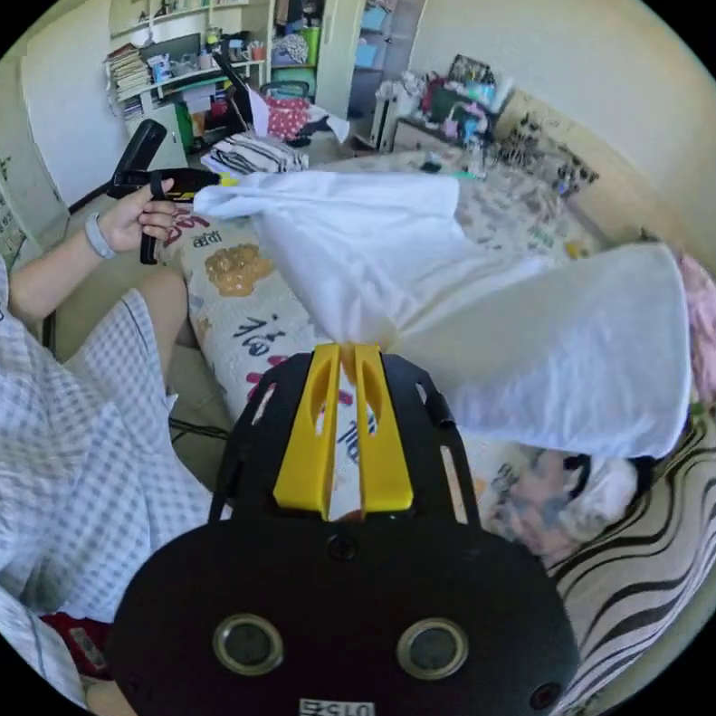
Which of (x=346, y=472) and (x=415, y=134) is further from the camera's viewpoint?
(x=415, y=134)

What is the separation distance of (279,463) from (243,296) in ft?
1.57

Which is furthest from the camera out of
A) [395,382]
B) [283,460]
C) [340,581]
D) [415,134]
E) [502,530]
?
[415,134]

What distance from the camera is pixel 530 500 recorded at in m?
0.35

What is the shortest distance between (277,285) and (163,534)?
0.46 m

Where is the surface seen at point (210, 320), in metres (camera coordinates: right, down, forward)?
(-0.287, -0.072, 0.443)

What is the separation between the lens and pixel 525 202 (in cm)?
94.4

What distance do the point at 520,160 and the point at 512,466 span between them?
1.57 m

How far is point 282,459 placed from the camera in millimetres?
68

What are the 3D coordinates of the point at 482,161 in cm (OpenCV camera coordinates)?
(66.3, -101.8, 101.0)

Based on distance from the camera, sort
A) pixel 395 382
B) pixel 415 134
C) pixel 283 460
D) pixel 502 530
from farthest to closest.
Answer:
1. pixel 415 134
2. pixel 502 530
3. pixel 395 382
4. pixel 283 460

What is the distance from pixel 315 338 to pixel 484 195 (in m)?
0.99

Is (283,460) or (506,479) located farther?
(506,479)

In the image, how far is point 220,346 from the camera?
1.407 ft

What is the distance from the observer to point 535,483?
365mm

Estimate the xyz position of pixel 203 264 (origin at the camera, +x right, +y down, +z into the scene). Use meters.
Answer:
(-0.346, -0.208, 0.484)

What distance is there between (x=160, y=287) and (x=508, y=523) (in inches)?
30.15

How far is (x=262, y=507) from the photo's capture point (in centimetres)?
5.6

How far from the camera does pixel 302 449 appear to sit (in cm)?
7.1

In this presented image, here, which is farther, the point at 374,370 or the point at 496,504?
the point at 496,504

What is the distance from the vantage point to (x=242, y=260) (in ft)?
1.68

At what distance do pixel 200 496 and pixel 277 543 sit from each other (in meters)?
0.33

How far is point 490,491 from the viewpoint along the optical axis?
0.38 m
